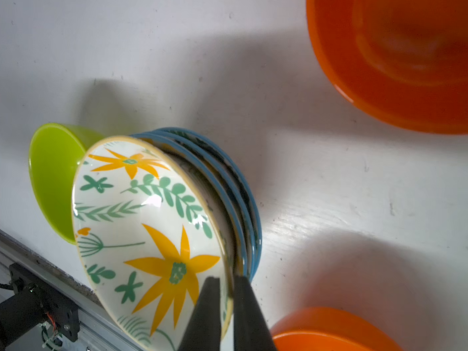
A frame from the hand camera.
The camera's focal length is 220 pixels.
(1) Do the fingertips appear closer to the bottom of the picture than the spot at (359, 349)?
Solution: no
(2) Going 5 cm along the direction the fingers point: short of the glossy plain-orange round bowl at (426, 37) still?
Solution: yes
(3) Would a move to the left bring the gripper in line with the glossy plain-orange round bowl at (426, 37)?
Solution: no
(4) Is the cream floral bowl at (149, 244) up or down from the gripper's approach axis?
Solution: down
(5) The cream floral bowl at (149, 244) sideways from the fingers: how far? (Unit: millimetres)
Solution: 57 mm to the left
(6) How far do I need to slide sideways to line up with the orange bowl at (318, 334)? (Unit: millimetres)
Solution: 53 mm to the right
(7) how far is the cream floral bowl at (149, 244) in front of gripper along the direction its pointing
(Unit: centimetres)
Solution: 6.1 cm
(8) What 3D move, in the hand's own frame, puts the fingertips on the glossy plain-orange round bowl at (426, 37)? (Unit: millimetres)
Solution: 107 mm to the right, 90 mm up and 72 mm forward
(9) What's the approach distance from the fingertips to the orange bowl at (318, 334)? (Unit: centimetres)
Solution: 1.0 cm
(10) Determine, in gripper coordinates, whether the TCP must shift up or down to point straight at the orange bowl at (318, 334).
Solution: down
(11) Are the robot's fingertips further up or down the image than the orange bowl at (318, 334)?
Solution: up
